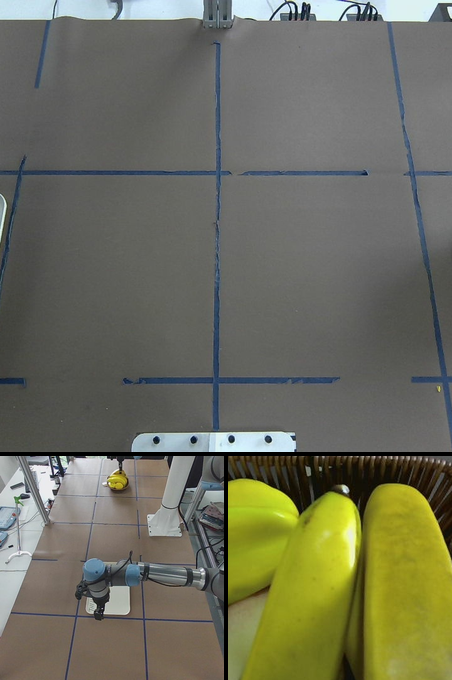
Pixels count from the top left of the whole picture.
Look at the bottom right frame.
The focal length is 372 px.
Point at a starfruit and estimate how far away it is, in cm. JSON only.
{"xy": [243, 548], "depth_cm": 18.5}
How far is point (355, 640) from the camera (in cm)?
14.5
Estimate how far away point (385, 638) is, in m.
0.119
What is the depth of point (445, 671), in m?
0.113
